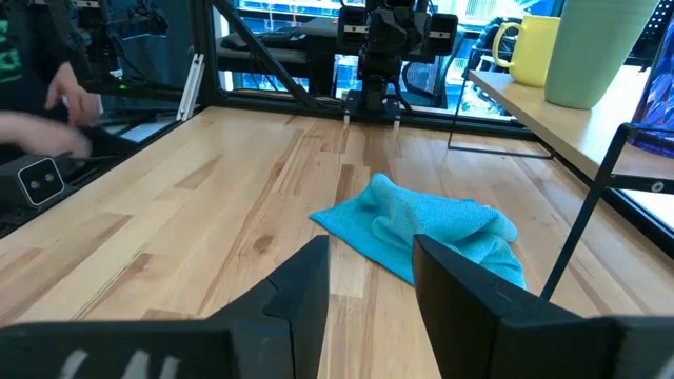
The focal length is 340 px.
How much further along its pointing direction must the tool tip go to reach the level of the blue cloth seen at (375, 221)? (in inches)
9.8 in.
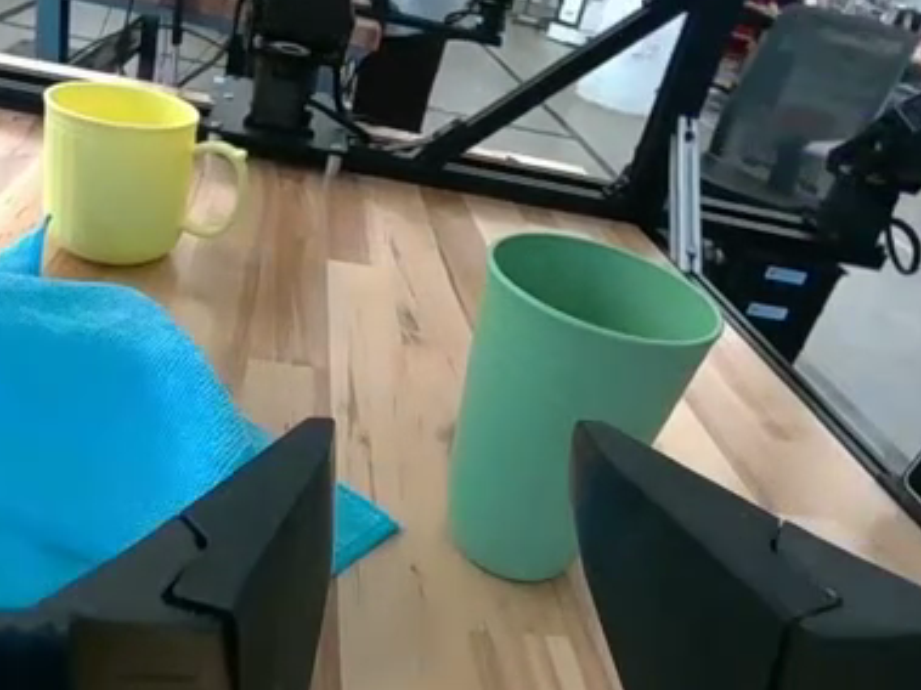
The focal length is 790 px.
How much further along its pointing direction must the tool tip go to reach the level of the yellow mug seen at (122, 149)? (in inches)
13.4 in.
